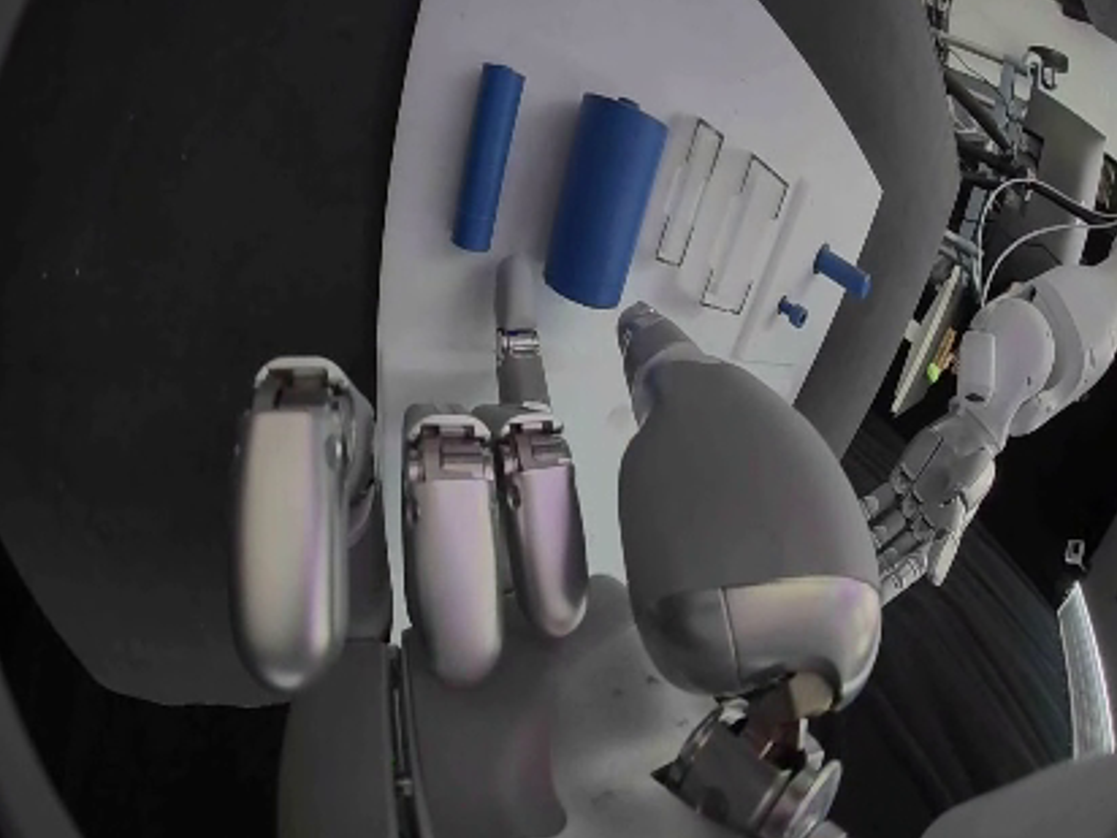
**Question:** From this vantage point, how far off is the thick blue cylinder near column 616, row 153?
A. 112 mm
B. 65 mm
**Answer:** A. 112 mm

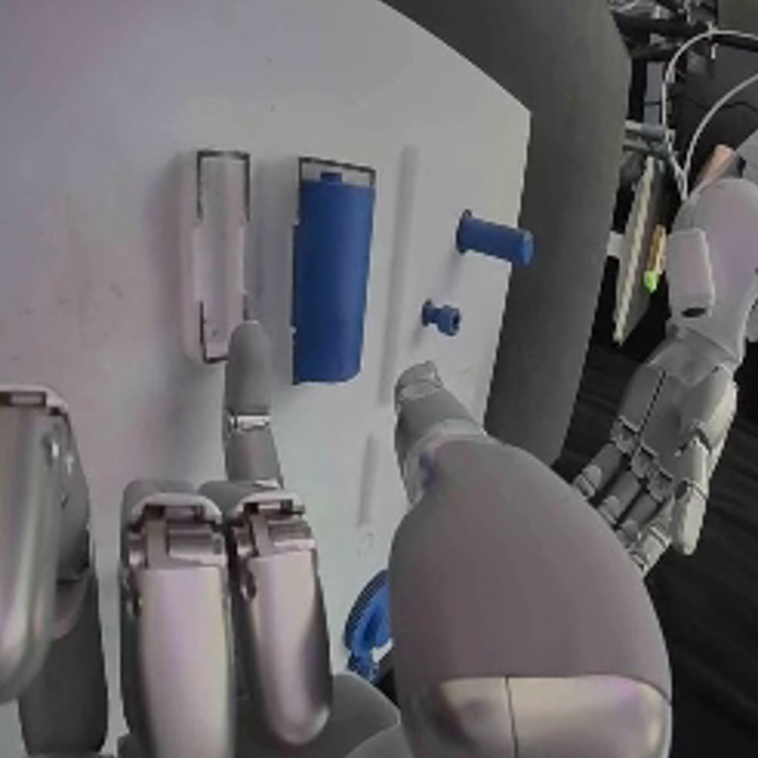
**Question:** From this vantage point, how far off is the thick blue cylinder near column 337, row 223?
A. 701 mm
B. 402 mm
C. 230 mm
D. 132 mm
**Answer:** D. 132 mm

